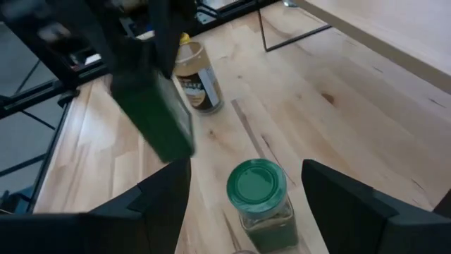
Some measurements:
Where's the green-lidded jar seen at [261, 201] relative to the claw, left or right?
right
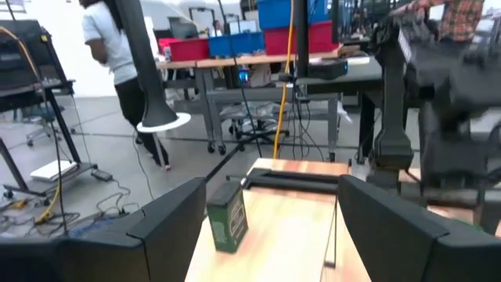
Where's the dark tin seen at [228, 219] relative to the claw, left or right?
left
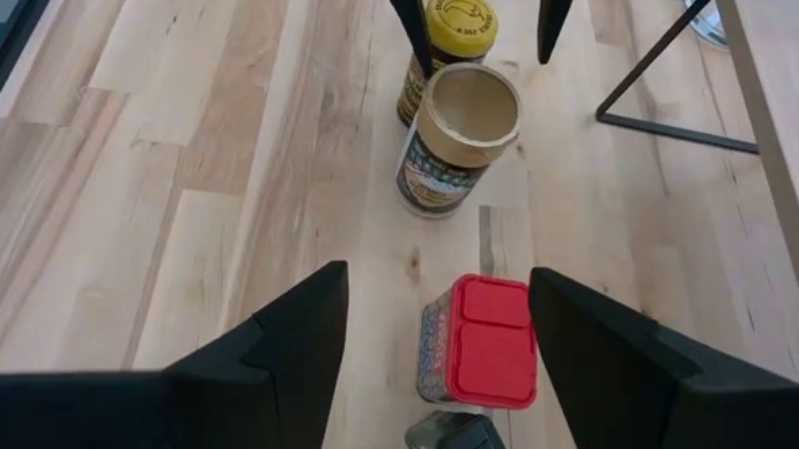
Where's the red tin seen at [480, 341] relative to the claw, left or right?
right
